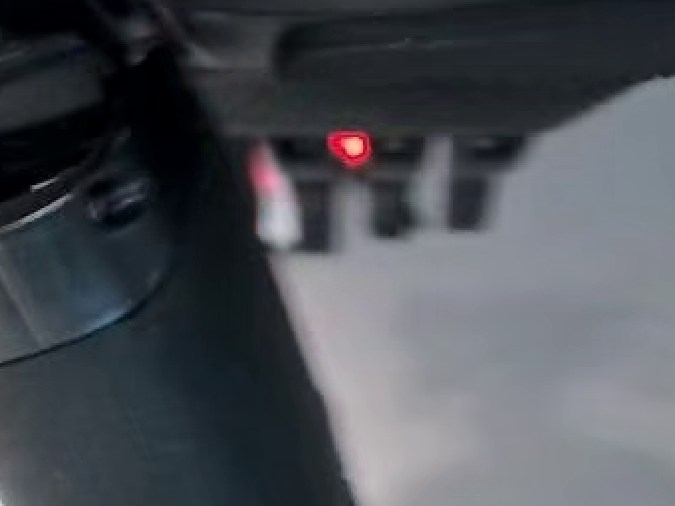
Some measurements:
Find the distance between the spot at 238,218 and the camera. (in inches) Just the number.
3.1

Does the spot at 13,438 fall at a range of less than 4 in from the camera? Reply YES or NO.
YES

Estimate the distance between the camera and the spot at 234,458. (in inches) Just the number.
3.1

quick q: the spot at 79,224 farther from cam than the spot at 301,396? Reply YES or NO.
NO

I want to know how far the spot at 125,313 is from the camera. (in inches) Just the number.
2.7

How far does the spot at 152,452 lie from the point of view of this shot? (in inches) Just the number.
2.9

